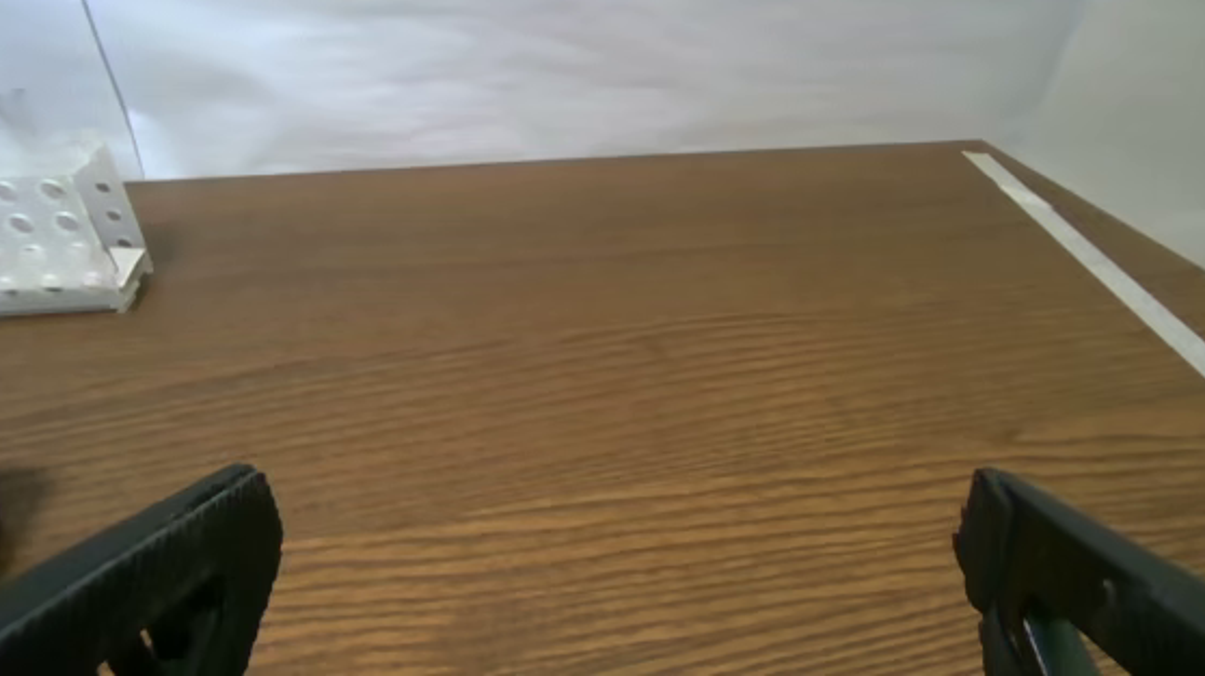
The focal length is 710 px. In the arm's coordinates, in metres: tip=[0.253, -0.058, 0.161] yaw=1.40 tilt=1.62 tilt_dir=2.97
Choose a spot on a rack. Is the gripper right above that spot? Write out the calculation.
Rack: at (26, 223)
Where the gripper would land: below the image
Gap right in the image ≈ -0.337 m
Gap up in the image ≈ 0.256 m
Image right, in the arm's axes = (cos(yaw), sin(yaw)) = (cos(1.40), sin(1.40)) = (0.170, 0.985)
Image up, in the arm's axes = (-sin(yaw), cos(yaw)) = (-0.985, 0.170)
Move = gap right × image right + gap up × image up = -0.337 × (0.170, 0.985) + 0.256 × (-0.985, 0.170) = (-0.309, -0.288) m
New position = tip + move = (0.253, -0.058) + (-0.309, -0.288) = (-0.056, -0.346) m
Distance to move = √((-0.309)² + (-0.288)²) = 0.422 m
Lined up (within 0.02 m)? 0.422 ≥ 0.02, so no
